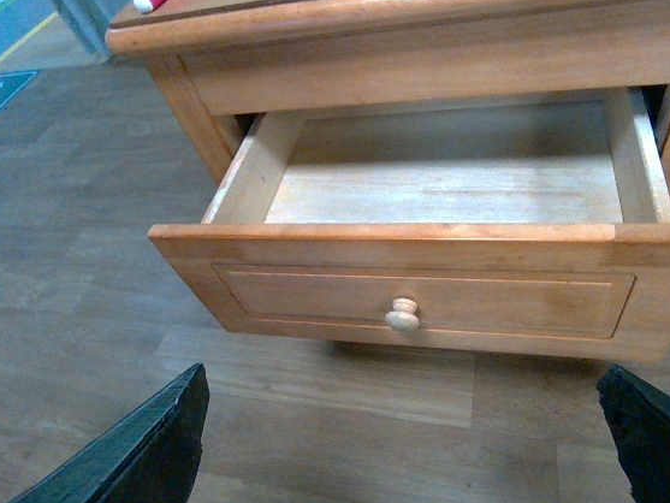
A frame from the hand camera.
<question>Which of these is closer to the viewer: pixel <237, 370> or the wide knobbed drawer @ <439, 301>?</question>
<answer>wide knobbed drawer @ <439, 301></answer>
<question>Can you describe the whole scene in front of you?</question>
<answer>I'm looking at a piece of brown wooden furniture with a wide drawer pulled open, and the drawer looks empty. It has a pale round knob on its front and stands over a grey-brown floor. The dark tips of my gripper show at the lower left and right.</answer>
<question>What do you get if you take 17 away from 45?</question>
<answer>Taking 17 away from 45 leaves 28.</answer>
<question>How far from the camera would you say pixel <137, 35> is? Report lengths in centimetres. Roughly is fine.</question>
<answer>39</answer>
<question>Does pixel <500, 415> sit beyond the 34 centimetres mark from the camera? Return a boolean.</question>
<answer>True</answer>
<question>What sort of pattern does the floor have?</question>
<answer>It has a grey-brown wood-grain look with plank lines.</answer>
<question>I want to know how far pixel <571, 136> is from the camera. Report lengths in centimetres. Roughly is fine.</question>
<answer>47</answer>
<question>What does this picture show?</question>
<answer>It shows an open, empty wooden drawer in a piece of furniture above a wood-look floor, with two dark gripper tips at the edges.</answer>
